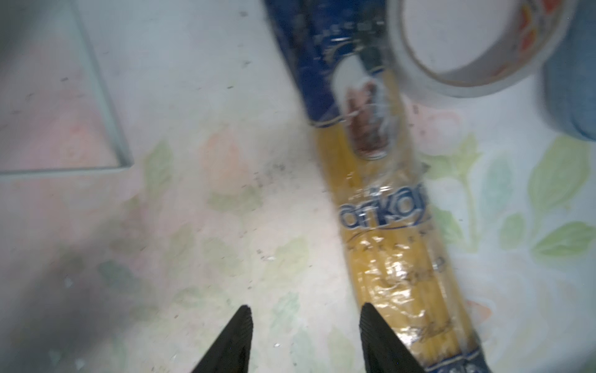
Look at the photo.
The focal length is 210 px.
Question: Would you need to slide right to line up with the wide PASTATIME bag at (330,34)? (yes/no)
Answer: yes

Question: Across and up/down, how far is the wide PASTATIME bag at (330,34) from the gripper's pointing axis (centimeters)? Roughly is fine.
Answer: Move 2cm right and 11cm up.

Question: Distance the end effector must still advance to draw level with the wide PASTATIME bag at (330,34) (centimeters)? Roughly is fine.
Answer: Still 8cm.

